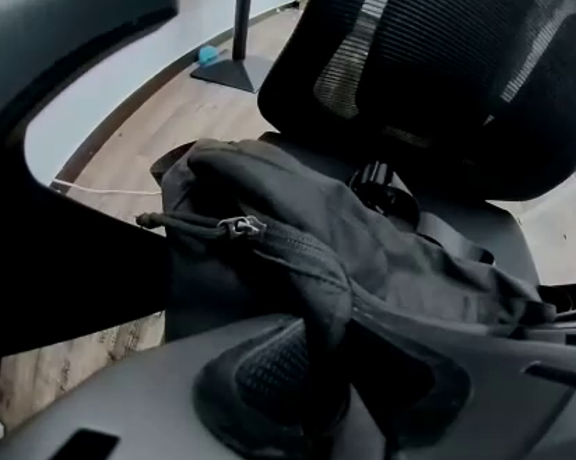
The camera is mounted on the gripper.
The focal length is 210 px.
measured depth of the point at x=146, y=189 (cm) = 66.5
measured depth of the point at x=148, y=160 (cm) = 70.5
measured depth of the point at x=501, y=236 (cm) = 23.4
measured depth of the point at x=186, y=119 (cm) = 79.6
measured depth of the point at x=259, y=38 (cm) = 118.7
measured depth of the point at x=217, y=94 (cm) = 88.1
